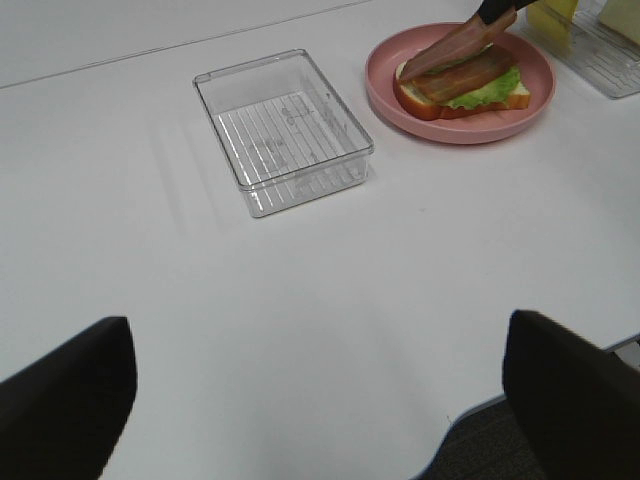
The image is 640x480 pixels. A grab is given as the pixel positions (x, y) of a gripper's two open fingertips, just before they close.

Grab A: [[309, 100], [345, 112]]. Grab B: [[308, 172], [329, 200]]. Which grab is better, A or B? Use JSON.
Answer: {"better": "B", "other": "slips"}

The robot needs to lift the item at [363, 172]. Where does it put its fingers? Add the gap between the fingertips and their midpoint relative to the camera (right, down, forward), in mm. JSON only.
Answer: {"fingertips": [[306, 108], [347, 103]], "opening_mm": 46, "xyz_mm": [10, -124, 546]}

